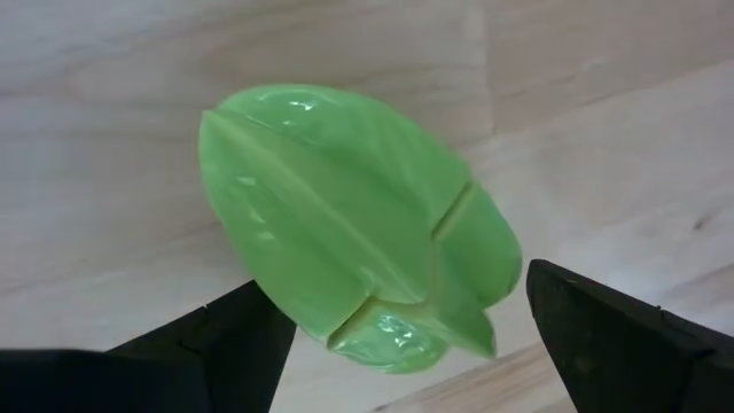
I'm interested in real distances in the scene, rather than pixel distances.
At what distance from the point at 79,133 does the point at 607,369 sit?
0.132 metres

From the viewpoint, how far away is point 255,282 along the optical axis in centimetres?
8.9

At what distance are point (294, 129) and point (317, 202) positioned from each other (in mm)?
16

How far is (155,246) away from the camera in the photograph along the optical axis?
0.354 feet

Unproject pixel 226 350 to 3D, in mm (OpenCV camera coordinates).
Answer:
(-29, 28, 74)

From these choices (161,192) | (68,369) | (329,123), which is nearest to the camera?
(68,369)

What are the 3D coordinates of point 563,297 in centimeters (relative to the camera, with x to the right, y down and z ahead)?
(4.5, 2.0, 8.6)

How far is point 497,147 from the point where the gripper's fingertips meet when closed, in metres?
0.053

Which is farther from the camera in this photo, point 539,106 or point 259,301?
point 539,106

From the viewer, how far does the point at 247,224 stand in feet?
0.255

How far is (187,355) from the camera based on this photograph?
0.063 metres

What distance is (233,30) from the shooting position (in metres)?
0.092

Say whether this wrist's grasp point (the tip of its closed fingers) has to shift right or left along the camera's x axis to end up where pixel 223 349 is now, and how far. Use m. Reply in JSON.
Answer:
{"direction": "left", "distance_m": 0.039}

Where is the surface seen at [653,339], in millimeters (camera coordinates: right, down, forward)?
(48, 22, 63)

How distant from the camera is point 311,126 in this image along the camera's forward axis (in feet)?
0.257

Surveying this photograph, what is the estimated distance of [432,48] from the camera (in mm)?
106

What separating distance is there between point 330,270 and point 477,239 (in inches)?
1.48

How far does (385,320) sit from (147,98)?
8.0 centimetres

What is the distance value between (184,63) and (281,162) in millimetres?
43

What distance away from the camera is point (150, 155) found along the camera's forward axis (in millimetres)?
98

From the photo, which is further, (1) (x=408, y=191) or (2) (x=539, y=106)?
(2) (x=539, y=106)

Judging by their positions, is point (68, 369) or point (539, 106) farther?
point (539, 106)

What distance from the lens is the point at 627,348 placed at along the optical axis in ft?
0.223

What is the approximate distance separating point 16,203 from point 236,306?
0.068 m

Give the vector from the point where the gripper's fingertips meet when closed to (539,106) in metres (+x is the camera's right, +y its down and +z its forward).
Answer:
(0.045, -0.053, 0.011)

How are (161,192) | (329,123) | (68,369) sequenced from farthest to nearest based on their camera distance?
(161,192) → (329,123) → (68,369)
